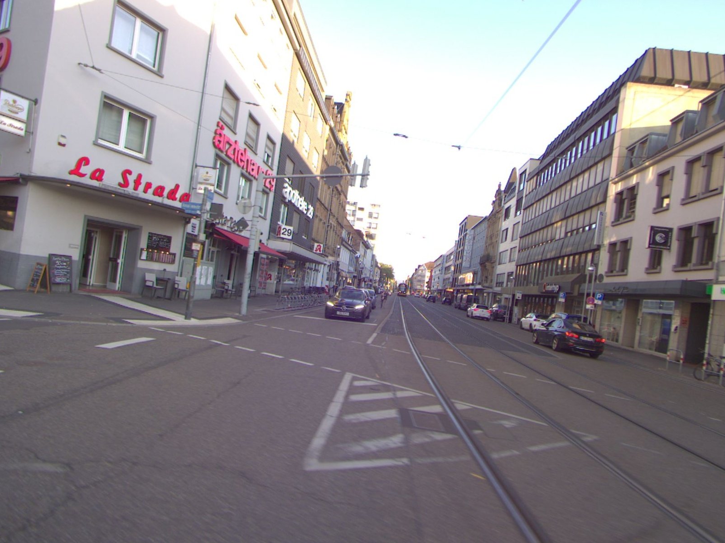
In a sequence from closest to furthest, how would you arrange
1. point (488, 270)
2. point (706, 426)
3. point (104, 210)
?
point (706, 426) < point (104, 210) < point (488, 270)

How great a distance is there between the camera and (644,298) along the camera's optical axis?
26.0 metres

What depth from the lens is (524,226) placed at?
2156 inches

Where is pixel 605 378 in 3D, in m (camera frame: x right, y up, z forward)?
(6.20, -2.66, 11.36)

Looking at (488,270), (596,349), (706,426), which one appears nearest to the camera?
(706,426)

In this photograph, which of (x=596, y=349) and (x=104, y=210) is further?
(x=596, y=349)

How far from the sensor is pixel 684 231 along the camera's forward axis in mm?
23328

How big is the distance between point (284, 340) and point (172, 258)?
923 cm

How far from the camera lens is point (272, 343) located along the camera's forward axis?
32.2 feet

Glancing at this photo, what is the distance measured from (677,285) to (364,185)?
15.6 metres

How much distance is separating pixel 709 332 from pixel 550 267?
79.7 ft

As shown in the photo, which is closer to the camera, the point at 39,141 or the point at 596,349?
the point at 39,141

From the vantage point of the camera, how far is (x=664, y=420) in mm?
7229

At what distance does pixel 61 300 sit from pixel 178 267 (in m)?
5.99

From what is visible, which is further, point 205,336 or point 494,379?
point 205,336

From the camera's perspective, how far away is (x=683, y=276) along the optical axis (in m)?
22.8

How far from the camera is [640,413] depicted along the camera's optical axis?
7568 mm

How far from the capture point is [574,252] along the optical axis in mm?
37602

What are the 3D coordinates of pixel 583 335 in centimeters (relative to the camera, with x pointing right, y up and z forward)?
(878, -246, 1768)

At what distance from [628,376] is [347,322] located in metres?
9.79

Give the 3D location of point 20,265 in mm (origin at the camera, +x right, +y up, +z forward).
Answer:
(-9996, 152, 13101)

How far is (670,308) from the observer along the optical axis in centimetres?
2442

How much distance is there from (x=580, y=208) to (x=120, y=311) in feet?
118
